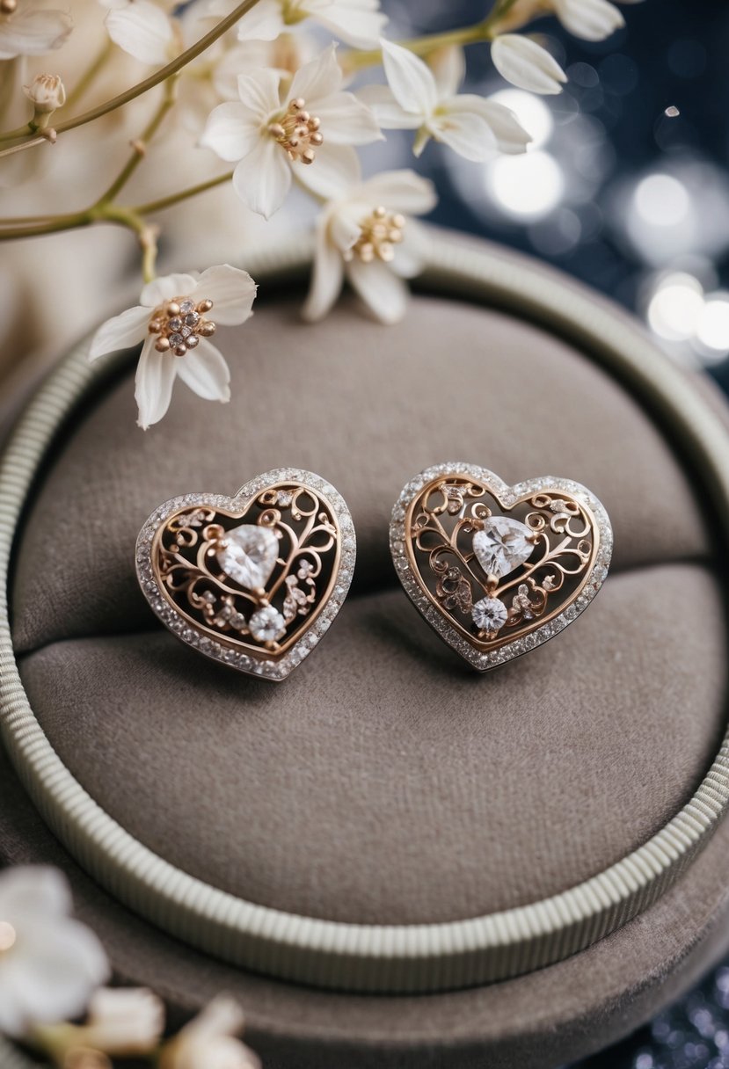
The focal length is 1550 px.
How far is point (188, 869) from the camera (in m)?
0.10
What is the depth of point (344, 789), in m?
0.10
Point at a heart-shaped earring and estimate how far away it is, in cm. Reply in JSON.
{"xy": [497, 557], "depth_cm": 10.6}
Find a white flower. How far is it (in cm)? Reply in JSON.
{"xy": [290, 133], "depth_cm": 10.0}
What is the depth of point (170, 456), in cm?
11.3
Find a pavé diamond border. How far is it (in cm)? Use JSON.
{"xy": [506, 501], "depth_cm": 10.8}
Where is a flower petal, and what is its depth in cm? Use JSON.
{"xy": [323, 277], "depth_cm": 11.6}
